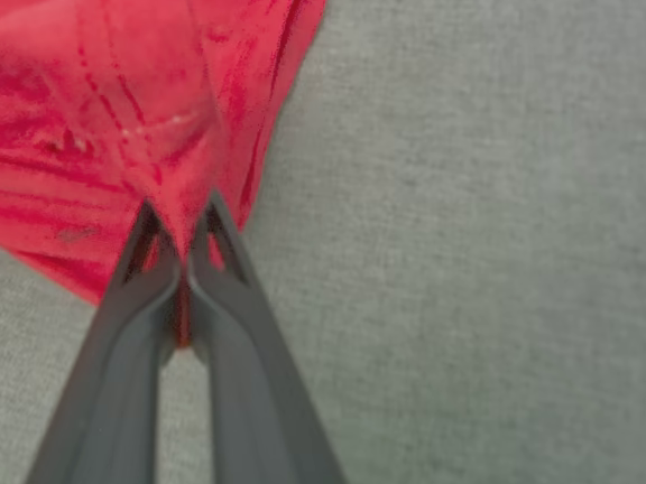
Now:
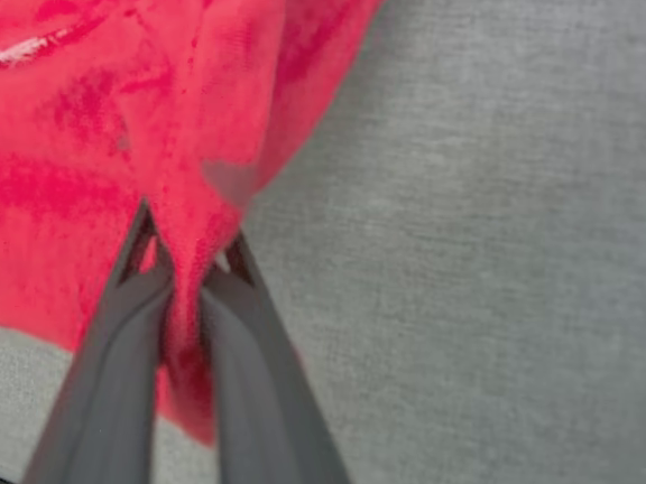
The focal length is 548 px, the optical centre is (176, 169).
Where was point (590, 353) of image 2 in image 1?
out of view
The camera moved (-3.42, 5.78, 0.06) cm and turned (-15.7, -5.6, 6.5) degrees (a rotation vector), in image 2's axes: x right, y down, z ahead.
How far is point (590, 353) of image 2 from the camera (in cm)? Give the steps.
Match in image 1: out of view, so can't triangulate
Depth by eye: about 13.4 cm
